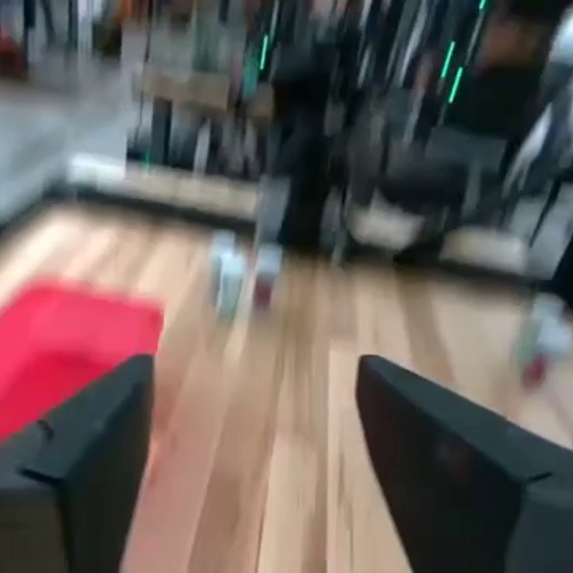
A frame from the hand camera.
To line up with the red bin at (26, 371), the gripper must shift left.
The remaining forward travel before the fingers are even with the red bin is 317 mm.
